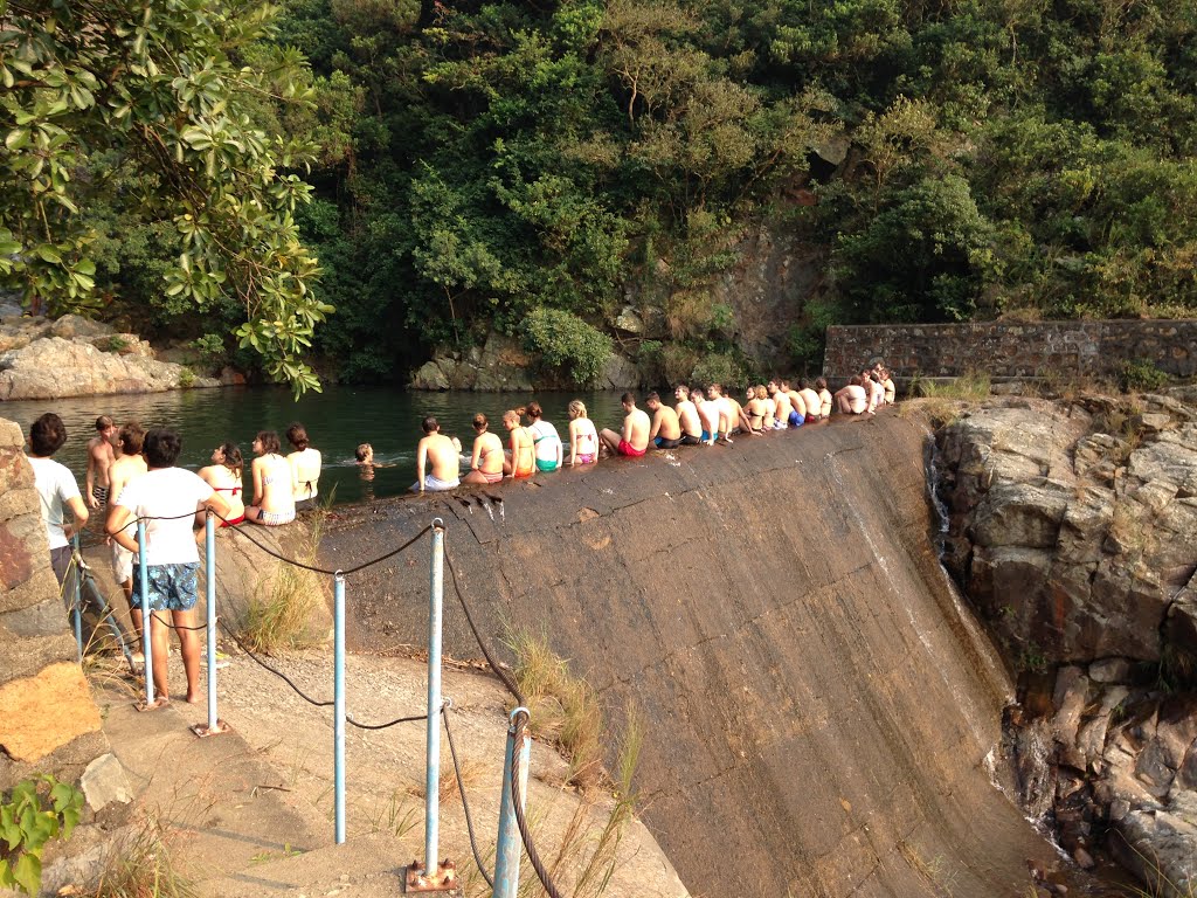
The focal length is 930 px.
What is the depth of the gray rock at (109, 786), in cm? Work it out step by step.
Opposite edges: (104, 753), (124, 804)
Real size ≈ 19.3 cm
Size in the image = √((124 - 104)² + (804 - 753)²) = 55 px
Depth = focal length × real size / size in the image = 930 × 19.3 / 55 = 326.3 cm
